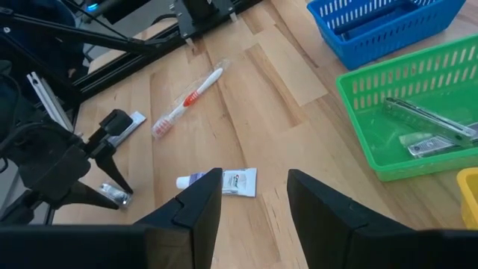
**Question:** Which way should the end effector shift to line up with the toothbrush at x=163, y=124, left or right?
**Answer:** left

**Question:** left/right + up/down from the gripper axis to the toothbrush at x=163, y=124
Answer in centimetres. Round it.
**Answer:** left: 13, then down: 7

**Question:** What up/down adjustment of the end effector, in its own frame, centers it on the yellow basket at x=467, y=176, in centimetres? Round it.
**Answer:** down: 3

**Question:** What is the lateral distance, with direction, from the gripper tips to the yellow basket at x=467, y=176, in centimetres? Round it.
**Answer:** right: 15

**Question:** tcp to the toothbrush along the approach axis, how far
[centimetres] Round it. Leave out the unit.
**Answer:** 28

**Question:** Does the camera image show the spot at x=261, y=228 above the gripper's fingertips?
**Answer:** no

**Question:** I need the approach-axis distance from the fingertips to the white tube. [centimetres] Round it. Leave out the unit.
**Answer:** 16

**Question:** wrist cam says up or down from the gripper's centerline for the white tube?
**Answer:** down

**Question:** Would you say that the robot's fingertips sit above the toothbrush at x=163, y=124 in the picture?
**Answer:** no

